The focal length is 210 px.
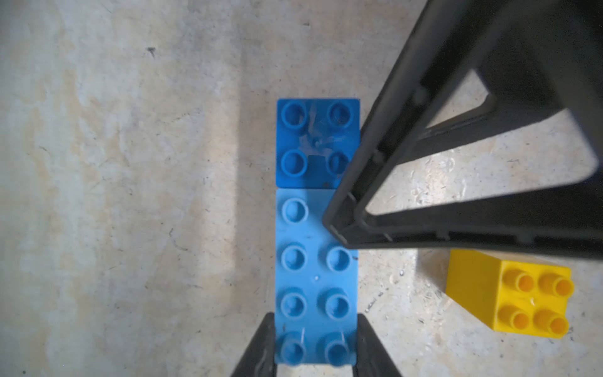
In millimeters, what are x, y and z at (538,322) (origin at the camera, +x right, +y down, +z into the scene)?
(103, 52, 94)

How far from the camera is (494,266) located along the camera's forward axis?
100 millimetres

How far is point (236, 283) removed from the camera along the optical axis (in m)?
0.135

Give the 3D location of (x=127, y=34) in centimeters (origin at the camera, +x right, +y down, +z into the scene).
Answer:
(-11.4, -9.8, 13.3)

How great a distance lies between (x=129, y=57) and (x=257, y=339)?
17.2 cm

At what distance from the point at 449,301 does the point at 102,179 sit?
0.765 feet

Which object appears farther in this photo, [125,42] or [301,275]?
[125,42]

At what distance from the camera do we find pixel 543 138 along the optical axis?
0.414ft

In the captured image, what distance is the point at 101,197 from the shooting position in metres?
0.137

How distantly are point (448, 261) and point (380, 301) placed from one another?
1.89 inches

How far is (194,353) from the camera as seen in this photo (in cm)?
13.8

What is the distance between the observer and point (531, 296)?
0.095 meters

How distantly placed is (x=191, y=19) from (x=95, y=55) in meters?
0.065

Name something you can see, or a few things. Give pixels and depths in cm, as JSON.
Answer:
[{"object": "long light-blue brick", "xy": [314, 261], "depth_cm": 7.5}, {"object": "dark-blue brick", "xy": [318, 136], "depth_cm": 7.5}]

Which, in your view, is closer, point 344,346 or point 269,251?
point 344,346

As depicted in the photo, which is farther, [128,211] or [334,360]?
[128,211]

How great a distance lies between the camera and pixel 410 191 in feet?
0.423

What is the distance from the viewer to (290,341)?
74mm
